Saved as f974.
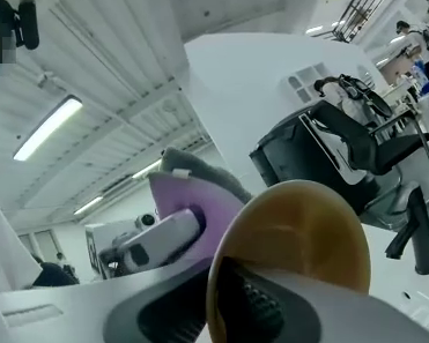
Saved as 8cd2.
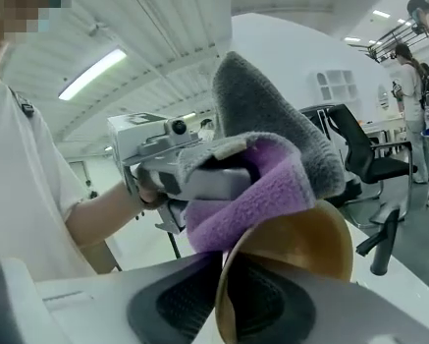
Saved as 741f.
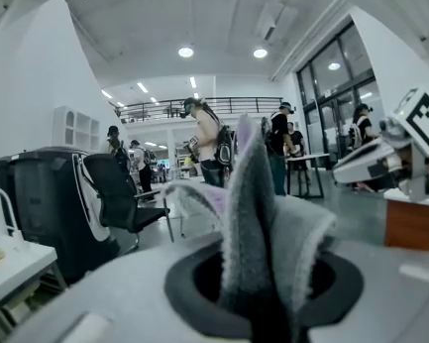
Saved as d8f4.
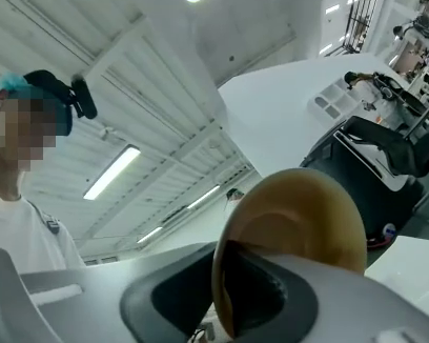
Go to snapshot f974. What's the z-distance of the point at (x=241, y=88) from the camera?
Its depth is about 2.69 m.
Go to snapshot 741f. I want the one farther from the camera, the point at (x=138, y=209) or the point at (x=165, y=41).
That would be the point at (x=165, y=41).
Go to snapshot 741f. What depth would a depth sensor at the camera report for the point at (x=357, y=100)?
About 2.69 m.
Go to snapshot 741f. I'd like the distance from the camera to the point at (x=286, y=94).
The camera is 5.91 m from the point at (x=286, y=94).
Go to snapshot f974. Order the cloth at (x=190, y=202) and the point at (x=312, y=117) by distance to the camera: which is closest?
The cloth at (x=190, y=202).
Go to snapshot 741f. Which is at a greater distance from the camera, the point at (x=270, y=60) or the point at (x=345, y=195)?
The point at (x=270, y=60), it's more distant.
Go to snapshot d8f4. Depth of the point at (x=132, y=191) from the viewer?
3.18 m, roughly.
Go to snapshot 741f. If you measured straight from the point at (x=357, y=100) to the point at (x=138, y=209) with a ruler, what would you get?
My estimate is 5.40 m.
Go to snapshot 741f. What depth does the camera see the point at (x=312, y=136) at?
The camera is 5.11 m from the point at (x=312, y=136).
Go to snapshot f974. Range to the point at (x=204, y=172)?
0.16 m or so.
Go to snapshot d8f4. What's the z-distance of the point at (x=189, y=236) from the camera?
The camera is 5.25 m from the point at (x=189, y=236).
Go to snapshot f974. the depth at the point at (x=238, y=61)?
Approximately 2.78 m.
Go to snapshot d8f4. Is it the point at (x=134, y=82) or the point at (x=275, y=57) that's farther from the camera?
The point at (x=275, y=57) sits farther back.
